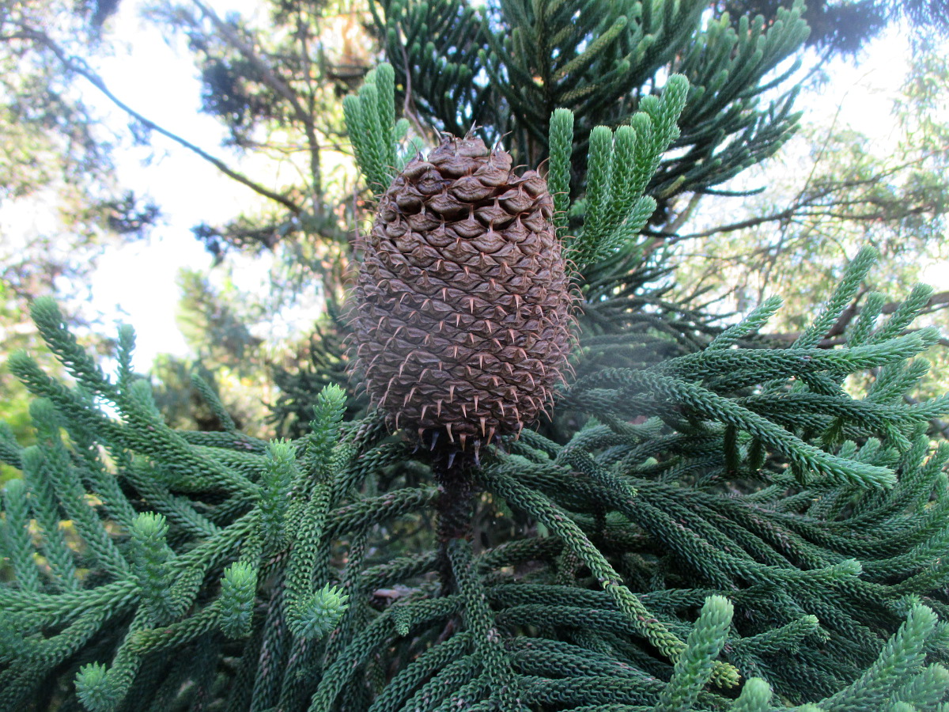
Query: Can you tell how far the bare branch at (x=147, y=122) is from the camera? I need it in m.
Result: 1.60
